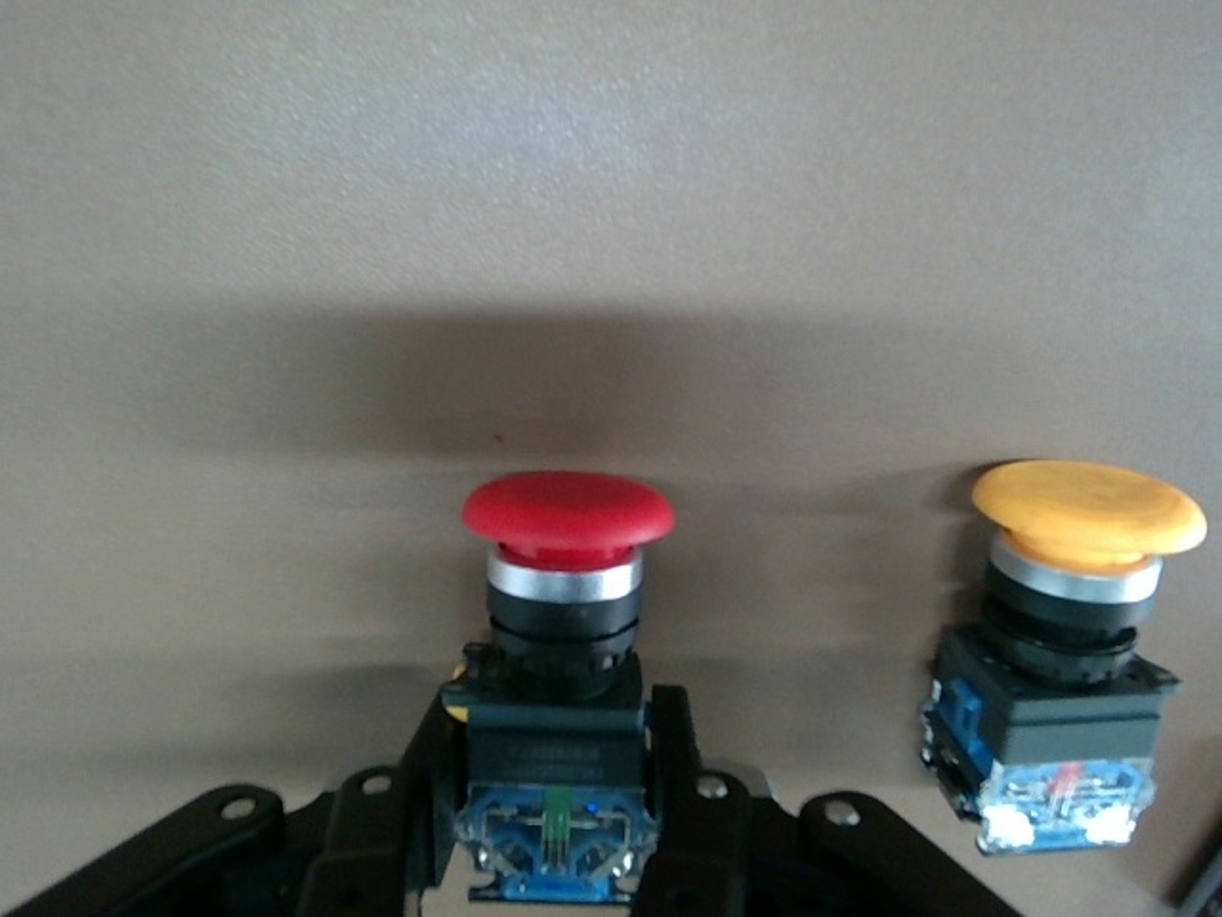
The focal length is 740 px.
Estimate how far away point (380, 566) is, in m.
0.15
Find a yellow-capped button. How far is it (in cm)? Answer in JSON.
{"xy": [1079, 516], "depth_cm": 13.4}
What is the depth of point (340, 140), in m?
0.13
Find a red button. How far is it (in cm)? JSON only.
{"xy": [554, 520], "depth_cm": 12.8}
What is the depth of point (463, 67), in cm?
13.0
